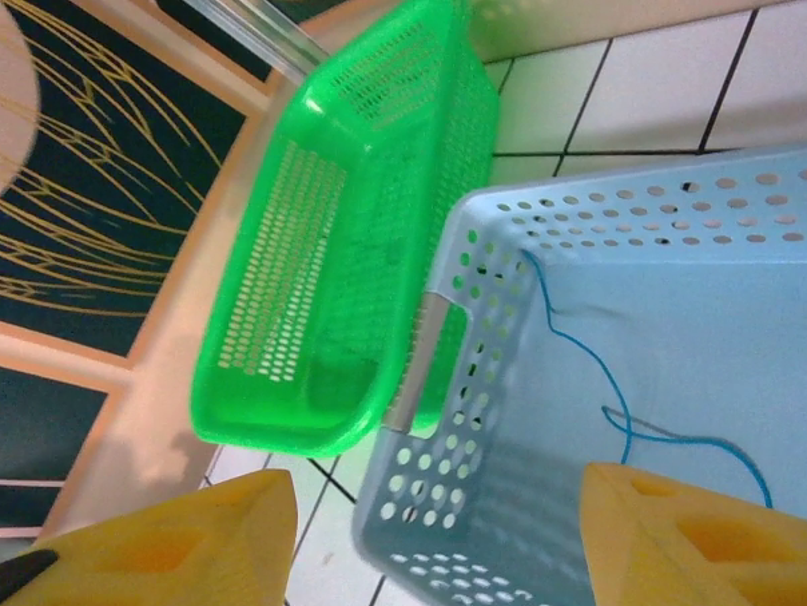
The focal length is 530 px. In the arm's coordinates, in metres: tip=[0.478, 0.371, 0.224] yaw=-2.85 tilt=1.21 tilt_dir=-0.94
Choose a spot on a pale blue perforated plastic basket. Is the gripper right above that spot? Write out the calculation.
Pale blue perforated plastic basket: at (700, 270)
Going straight down, the gripper lands at: (759, 589)
Error right in the picture ~ 0.024 m (measured parallel to the ground, though from here the point appears left of the landing spot)
Error up in the picture ~ 0.146 m
Picture right, in the arm's axes = (cos(yaw), sin(yaw)) = (cos(-2.85), sin(-2.85)) = (-0.958, -0.287)
Picture up, in the arm's axes = (-sin(yaw), cos(yaw)) = (0.287, -0.958)
Move = error right * picture right + error up * picture up = 0.024 * (-0.958, -0.287) + 0.146 * (0.287, -0.958) = (0.019, -0.147) m
New position = tip + move = (0.478, 0.371) + (0.019, -0.147) = (0.497, 0.224) m
Length of the move = sqrt(0.019**2 + (-0.147)**2) = 0.148 m
Lined up (within 0.02 m)? 0.148 >= 0.02, so no
